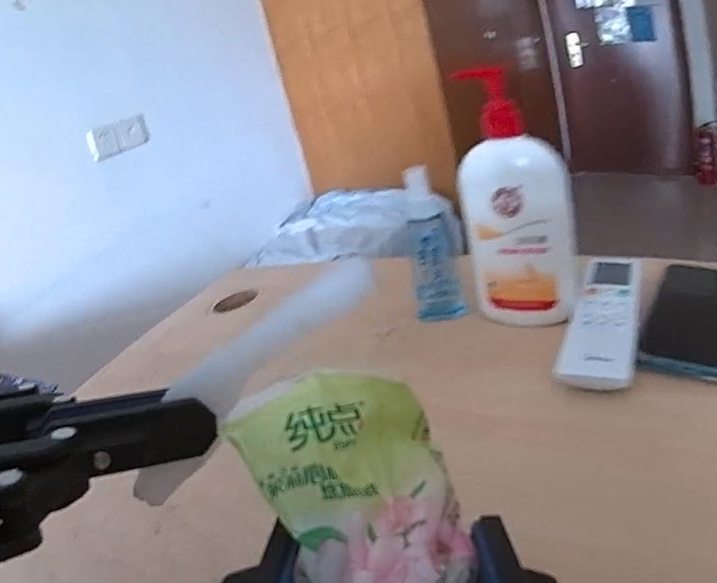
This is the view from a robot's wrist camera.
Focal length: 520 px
Query: What depth would a depth sensor at the camera report for the green tissue pack at column 363, row 497?
Result: approx. 10 cm
Query: Tell me how far into the scene the pump bottle at column 518, row 227 sits, measured from the camera.
Result: approx. 36 cm
Query: How far is the point at column 667, row 126 from me, looking through this camera?
Result: approx. 325 cm
Query: Give the depth of the point at column 211, row 151 relative to the camera.
Result: approx. 154 cm
Query: Find the distance between the point at column 211, row 151 and the green tissue pack at column 363, row 497.
Result: approx. 158 cm
Query: The point at column 47, row 381 is how far from the camera?
Result: approx. 107 cm
Query: what's the real distance the point at column 119, row 18 to the pump bottle at column 518, row 227
Result: approx. 138 cm
